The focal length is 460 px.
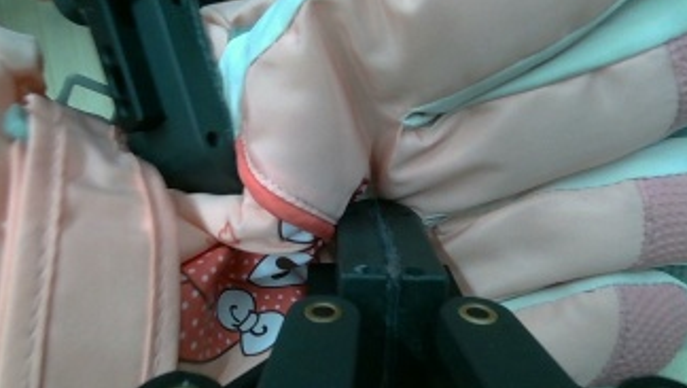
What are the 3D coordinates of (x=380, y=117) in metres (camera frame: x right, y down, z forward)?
(0.009, -0.018, 0.108)

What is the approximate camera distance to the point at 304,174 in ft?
0.34

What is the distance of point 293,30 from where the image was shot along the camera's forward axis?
9.5 cm

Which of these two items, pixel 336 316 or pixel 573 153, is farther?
pixel 573 153

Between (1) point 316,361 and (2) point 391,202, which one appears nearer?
(1) point 316,361

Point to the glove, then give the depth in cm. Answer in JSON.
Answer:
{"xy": [516, 109], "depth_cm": 9.7}

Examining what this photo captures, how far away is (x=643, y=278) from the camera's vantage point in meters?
0.09

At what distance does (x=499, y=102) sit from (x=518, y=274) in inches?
1.36

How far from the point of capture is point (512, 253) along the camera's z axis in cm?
9.4

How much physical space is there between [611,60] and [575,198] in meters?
0.03

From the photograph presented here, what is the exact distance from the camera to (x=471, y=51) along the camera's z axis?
9.5 cm

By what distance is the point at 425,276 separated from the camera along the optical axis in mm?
75

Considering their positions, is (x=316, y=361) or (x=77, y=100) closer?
(x=316, y=361)

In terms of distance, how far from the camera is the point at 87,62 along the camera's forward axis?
183mm

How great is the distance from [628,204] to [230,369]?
0.287 feet

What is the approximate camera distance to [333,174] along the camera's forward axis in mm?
108

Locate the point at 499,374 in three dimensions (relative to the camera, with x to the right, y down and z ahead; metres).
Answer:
(0.019, 0.022, 0.057)
